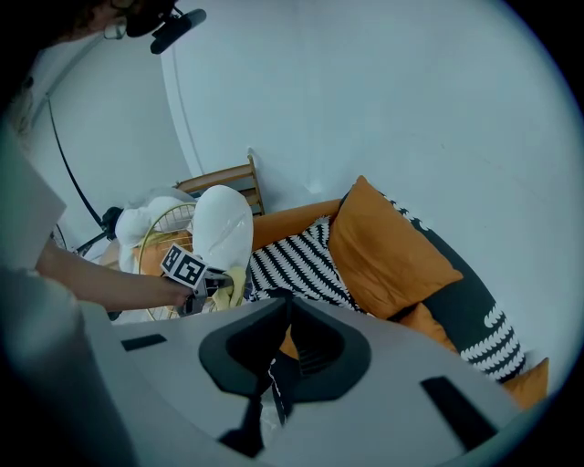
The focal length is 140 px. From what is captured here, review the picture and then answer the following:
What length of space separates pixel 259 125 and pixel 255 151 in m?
0.214

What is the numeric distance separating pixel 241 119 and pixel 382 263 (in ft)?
4.101

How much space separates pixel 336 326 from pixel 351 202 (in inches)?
22.80

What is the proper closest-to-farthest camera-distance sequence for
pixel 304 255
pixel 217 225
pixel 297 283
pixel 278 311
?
pixel 278 311
pixel 217 225
pixel 297 283
pixel 304 255

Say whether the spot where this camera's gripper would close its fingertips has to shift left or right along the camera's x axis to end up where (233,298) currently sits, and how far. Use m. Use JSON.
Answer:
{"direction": "left", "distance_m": 0.158}

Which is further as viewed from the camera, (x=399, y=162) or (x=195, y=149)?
(x=195, y=149)

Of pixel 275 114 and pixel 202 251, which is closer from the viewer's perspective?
pixel 202 251

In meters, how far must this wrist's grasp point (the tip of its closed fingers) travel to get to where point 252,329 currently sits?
0.045

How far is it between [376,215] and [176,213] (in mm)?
819

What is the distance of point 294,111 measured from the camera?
0.886 metres

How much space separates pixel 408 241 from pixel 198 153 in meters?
1.411

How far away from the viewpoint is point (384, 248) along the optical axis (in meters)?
0.402

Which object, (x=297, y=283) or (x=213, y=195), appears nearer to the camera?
(x=213, y=195)

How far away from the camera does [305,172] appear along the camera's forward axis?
49.65 inches

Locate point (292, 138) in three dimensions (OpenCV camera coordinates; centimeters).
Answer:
(0.5, -77.2, 102.7)

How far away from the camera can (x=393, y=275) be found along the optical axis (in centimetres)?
36.9

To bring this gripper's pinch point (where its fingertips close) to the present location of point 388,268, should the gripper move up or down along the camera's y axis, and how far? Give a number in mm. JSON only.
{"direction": "down", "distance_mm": 70}

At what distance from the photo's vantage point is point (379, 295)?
1.369ft

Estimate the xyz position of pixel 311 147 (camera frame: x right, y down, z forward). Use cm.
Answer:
(16.8, -71.0, 106.6)

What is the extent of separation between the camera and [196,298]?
0.839 ft

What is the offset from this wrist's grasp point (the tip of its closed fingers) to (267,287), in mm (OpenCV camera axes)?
(-99, 199, 470)

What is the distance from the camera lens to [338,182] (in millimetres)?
903

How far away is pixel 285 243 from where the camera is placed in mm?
741

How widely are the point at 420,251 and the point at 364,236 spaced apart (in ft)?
0.650

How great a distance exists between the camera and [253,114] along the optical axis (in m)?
0.839

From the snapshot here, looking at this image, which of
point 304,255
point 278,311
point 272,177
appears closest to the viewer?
point 278,311

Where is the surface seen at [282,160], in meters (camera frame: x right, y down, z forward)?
(-0.083, -0.621, 1.135)
